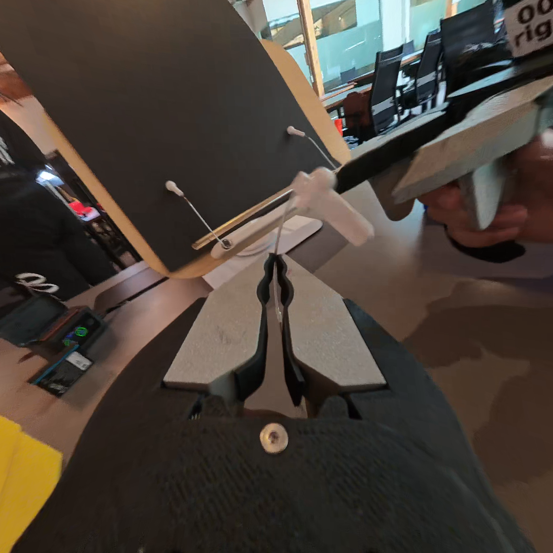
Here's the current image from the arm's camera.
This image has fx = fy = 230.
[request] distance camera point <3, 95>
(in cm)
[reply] 442.1
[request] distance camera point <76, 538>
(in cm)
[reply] 3.8
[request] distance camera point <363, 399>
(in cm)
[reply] 6.1
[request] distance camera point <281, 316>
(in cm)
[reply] 26.6
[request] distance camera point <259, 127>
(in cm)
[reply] 31.2
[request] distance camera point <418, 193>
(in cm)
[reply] 10.3
